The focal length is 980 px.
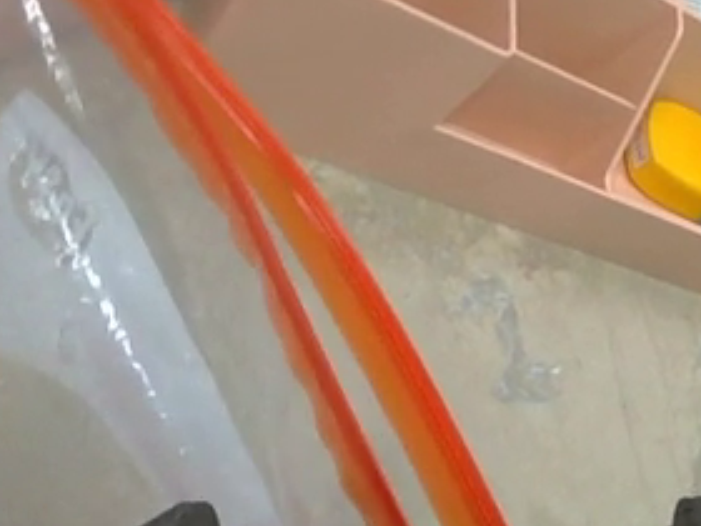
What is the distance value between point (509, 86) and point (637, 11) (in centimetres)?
5.7

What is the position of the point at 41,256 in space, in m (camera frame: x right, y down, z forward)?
(-0.091, -0.001, 0.307)

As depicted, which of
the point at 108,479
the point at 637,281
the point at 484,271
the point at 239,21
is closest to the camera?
the point at 108,479

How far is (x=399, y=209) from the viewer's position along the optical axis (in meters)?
0.38

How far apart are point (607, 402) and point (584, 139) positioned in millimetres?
109

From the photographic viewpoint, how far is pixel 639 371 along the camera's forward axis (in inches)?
16.20

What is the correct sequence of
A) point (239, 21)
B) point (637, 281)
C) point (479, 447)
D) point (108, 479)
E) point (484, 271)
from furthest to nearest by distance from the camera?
point (637, 281)
point (484, 271)
point (479, 447)
point (239, 21)
point (108, 479)

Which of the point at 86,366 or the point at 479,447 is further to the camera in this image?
the point at 479,447

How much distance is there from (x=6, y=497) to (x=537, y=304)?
8.47 inches

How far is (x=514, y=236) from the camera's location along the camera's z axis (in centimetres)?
40.7

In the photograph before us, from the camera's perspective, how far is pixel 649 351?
42.0cm

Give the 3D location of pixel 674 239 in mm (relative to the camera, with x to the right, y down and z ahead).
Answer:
(139, -11, 407)

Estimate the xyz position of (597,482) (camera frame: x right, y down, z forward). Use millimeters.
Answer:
(99, 88, 377)

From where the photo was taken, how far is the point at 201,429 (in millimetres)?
307

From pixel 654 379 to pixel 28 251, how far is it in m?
0.26

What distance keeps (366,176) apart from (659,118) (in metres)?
0.13

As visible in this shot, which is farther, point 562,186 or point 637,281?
point 637,281

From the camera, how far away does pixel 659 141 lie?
406mm

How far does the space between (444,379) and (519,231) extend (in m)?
0.08

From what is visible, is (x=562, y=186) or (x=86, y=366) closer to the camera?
(x=86, y=366)

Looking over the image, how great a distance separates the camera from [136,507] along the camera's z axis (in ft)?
0.95

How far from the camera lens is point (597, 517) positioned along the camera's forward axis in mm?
370

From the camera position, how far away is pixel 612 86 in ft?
1.27
